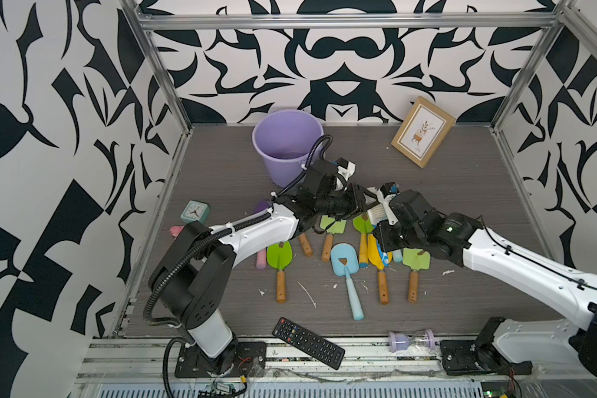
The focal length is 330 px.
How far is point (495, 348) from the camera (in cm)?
64.3
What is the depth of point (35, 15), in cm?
62.9
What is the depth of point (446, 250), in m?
0.562
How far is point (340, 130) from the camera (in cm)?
123.6
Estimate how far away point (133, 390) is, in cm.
71.8
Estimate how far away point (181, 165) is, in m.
1.180
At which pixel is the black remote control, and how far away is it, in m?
(314, 345), 0.758 m
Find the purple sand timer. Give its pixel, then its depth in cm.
(397, 341), 74.9 cm
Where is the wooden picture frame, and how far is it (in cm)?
(426, 127), 108.3 cm
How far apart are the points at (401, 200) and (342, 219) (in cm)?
20.0
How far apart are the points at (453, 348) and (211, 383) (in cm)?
55.1
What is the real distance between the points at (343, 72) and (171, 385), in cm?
96.3
